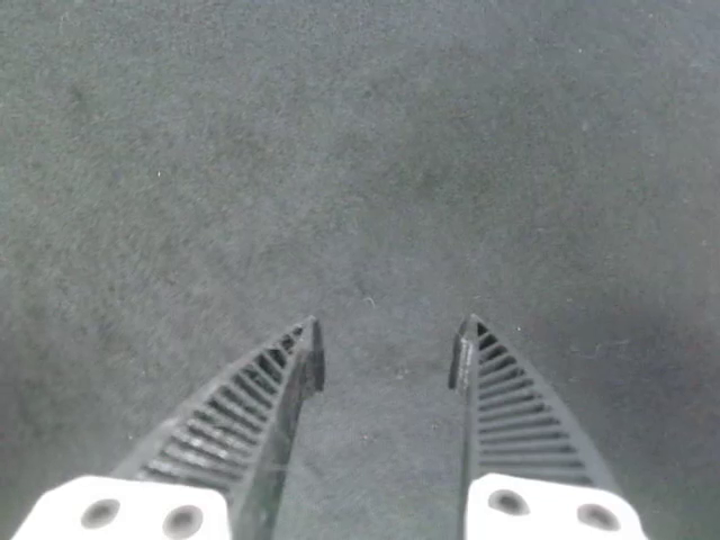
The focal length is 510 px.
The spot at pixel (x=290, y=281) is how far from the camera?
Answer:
8.1 in
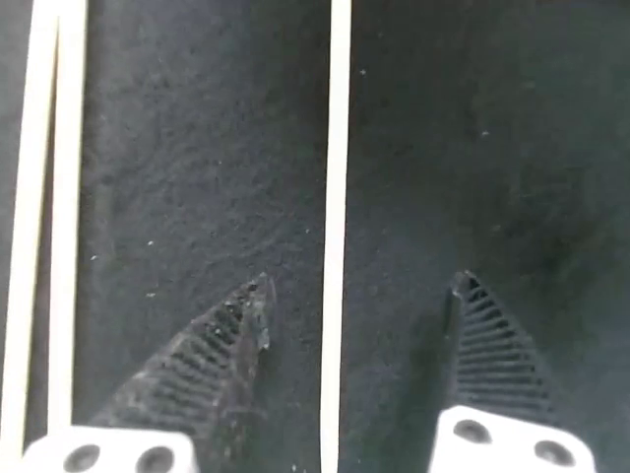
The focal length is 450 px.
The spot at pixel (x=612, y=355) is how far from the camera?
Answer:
6.1 in
